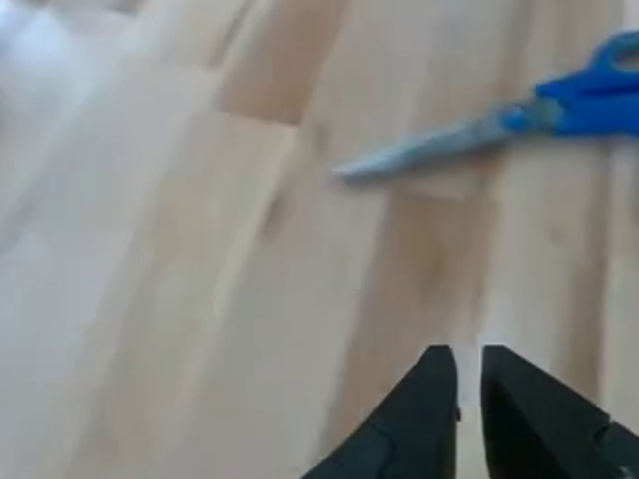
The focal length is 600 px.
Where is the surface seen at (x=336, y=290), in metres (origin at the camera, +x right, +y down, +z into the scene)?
(0.007, 0.018, 0.217)

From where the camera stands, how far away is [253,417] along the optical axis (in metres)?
0.20

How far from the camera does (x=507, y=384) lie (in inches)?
3.26

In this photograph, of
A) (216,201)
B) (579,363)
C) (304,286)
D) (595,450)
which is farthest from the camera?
(216,201)

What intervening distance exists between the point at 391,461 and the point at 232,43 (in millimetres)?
256

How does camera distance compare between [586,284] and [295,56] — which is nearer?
[586,284]

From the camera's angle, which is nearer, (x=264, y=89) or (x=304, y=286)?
(x=304, y=286)

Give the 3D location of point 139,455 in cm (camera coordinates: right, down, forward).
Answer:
(-5.5, 6.8, 19.4)

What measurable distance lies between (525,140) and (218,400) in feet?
0.52

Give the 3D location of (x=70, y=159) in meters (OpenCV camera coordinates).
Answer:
(-0.097, -0.031, 0.259)

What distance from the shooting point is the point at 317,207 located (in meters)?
0.24

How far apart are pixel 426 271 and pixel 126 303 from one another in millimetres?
107

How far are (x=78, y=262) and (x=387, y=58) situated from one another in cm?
15.5

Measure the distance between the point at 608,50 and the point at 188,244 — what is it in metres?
0.20

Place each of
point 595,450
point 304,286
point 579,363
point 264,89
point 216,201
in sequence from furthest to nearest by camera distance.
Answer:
point 264,89 > point 216,201 > point 304,286 > point 579,363 > point 595,450

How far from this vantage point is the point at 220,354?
0.21 m

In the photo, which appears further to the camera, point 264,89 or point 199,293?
point 264,89

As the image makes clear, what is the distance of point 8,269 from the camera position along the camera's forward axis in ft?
0.77

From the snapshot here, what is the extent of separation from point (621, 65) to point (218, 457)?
234mm

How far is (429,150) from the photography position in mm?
242

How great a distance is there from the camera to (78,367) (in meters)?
0.21

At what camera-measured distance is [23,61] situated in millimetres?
290

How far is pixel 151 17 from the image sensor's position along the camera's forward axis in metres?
0.30
